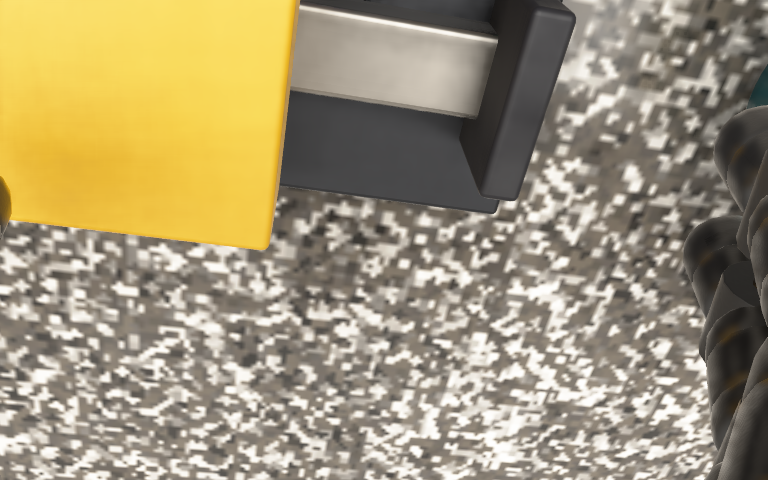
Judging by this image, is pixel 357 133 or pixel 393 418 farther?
pixel 393 418

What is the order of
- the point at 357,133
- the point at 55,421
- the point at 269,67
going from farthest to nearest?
the point at 55,421
the point at 357,133
the point at 269,67

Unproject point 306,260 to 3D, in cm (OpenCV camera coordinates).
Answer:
(-3.1, 0.8, 26.6)

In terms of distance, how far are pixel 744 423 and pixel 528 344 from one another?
0.239 metres

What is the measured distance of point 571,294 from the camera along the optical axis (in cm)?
28.3

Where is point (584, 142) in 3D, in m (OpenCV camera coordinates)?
(0.074, -0.036, 0.245)

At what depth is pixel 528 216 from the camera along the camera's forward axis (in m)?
0.261

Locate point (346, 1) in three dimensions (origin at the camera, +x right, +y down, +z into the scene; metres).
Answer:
(-0.010, -0.063, 0.176)

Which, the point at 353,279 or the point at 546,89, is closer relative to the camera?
the point at 546,89

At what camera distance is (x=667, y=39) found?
8.89 inches

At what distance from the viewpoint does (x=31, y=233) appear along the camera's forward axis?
9.93 inches

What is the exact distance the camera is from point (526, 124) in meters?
0.164

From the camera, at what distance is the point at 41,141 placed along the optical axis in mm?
147

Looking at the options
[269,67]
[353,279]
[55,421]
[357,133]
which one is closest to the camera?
[269,67]

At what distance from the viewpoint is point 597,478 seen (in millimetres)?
350

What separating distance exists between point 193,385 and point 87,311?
0.057m

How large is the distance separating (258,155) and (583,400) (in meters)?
0.229

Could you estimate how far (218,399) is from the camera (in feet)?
0.998

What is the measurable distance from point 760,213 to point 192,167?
11.4 centimetres

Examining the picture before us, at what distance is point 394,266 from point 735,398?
0.599ft

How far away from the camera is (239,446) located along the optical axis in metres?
0.322

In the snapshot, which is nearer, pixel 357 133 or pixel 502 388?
pixel 357 133

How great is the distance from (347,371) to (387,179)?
11.8 centimetres
